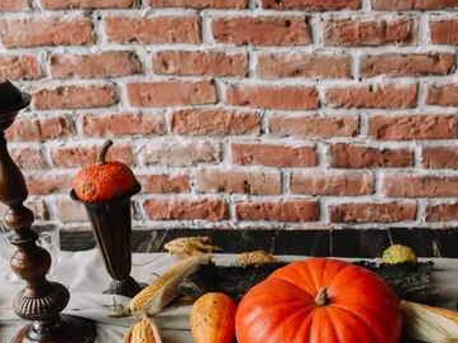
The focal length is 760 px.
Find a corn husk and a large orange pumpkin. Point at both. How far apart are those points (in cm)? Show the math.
Corn husk: pixel (451, 329), depth ≈ 124.7 cm
Large orange pumpkin: pixel (319, 325), depth ≈ 113.9 cm
Gap in the image plane ≈ 21.9 cm
Depth gap = 124.7 - 113.9 = 10.8 cm
Straight-line distance = √(gap in the image plane² + depth gap²) = √(21.9² + 10.8²) = 24.4 cm
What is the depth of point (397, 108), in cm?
168.6
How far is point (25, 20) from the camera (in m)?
1.621
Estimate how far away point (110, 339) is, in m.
1.310
